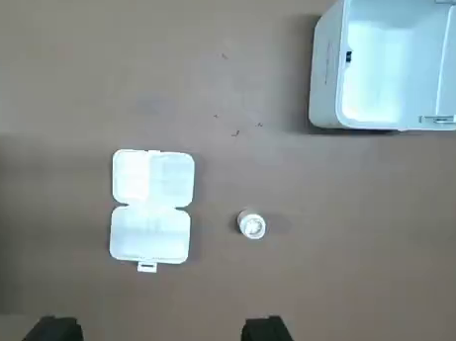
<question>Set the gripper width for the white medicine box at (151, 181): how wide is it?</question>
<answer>10.0 cm.</answer>
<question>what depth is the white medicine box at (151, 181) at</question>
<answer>52.2 cm.</answer>
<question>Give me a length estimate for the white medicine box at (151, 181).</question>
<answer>16.4 cm.</answer>
